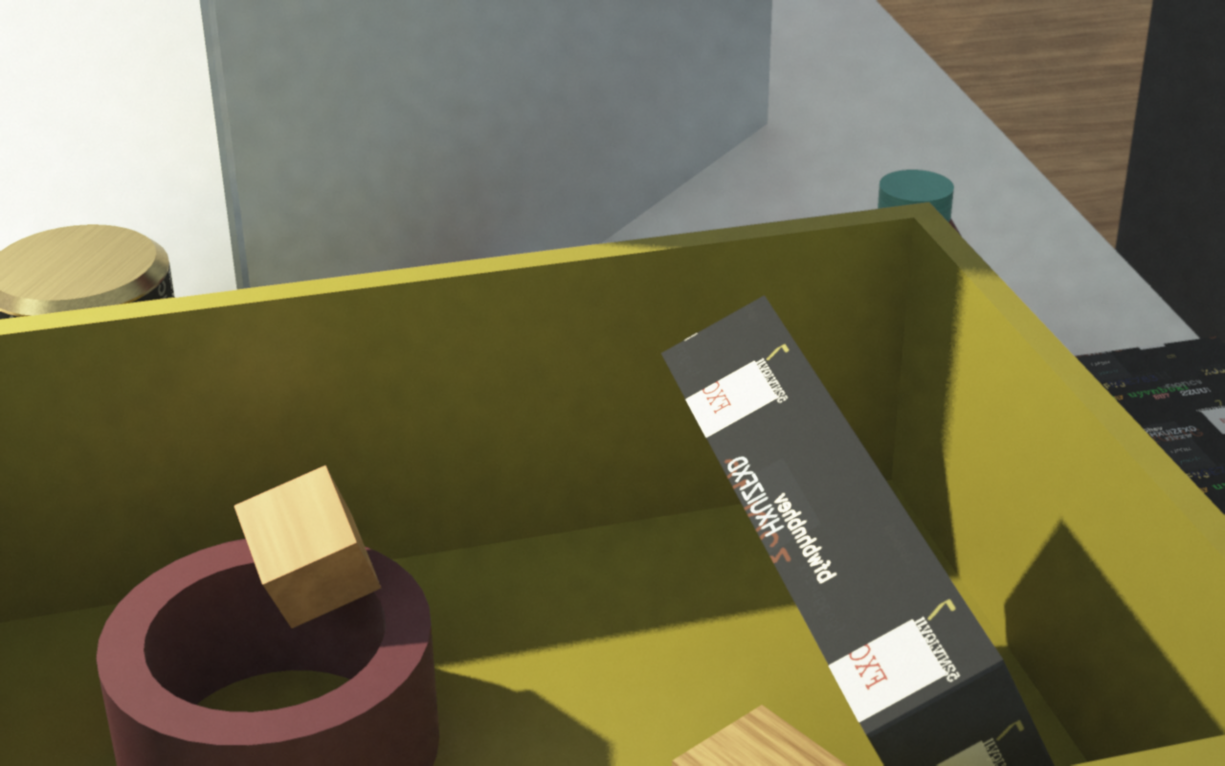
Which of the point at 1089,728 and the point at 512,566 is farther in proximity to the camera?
the point at 512,566

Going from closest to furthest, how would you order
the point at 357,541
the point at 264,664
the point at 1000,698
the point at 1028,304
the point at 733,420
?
the point at 1000,698 < the point at 733,420 < the point at 357,541 < the point at 264,664 < the point at 1028,304

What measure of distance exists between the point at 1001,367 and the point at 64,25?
0.37 m

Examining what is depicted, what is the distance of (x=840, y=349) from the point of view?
2.295ft

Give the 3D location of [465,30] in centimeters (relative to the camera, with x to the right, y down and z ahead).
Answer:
(-6.2, -14.9, 77.5)

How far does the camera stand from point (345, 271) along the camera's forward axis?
750 millimetres

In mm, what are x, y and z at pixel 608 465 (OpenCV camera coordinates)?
(-2, 32, 699)

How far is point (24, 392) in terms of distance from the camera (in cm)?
62.1

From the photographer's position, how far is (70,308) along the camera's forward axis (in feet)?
2.05

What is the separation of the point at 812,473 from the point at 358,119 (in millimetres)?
297

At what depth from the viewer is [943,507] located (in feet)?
2.26

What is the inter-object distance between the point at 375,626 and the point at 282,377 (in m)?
0.10

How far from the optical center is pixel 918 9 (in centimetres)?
362.9

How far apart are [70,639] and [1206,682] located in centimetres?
38.7

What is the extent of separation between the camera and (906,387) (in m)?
0.71

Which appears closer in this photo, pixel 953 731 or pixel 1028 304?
pixel 953 731

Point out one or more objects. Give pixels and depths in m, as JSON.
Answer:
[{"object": "box", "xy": [851, 553], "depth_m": 0.485}]

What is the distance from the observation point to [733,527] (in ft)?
2.33
